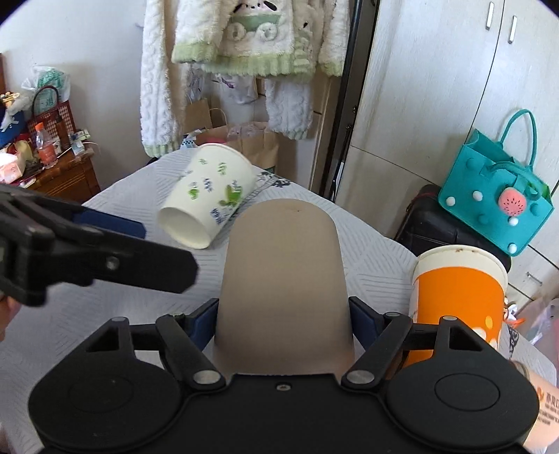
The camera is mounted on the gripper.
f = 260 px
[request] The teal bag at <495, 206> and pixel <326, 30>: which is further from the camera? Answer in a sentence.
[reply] Pixel <326, 30> sits farther back.
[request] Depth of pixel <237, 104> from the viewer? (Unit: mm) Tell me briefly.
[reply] Somewhere near 1157 mm.
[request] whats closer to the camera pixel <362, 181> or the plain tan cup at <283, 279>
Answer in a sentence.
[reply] Pretty sure it's the plain tan cup at <283, 279>.
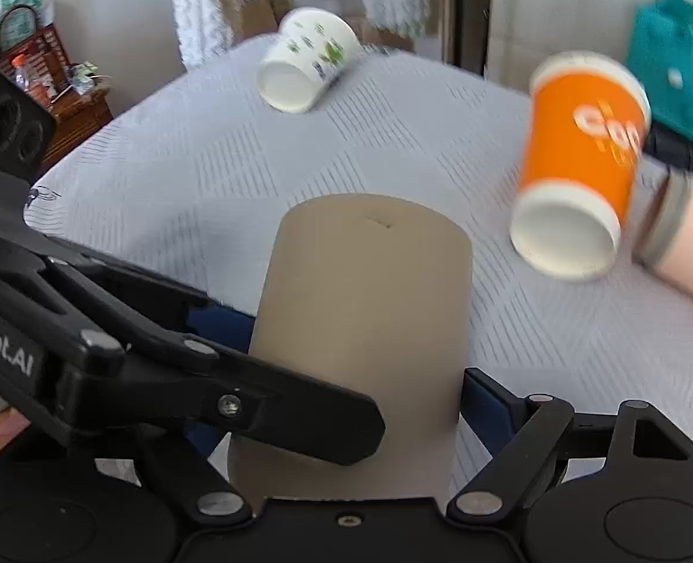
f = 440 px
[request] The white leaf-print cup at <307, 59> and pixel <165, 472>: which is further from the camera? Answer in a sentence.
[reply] The white leaf-print cup at <307, 59> sits farther back.
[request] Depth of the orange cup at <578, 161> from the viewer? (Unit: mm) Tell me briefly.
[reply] Somewhere near 195 mm.
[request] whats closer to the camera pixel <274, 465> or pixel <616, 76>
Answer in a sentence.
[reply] Pretty sure it's pixel <274, 465>.
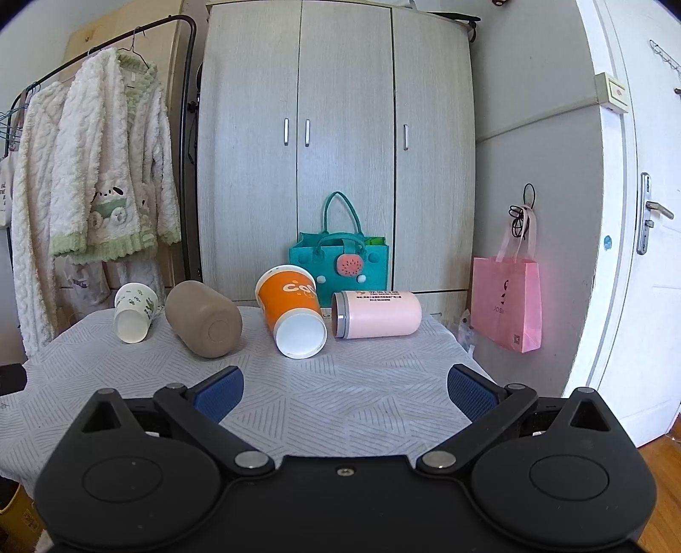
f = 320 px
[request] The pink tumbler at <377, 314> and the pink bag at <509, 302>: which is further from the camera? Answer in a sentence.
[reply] The pink bag sits farther back.
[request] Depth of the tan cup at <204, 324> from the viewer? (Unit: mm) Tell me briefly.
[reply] Somewhere near 323 mm.
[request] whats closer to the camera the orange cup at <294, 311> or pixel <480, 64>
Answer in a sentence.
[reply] Pretty sure it's the orange cup at <294, 311>.
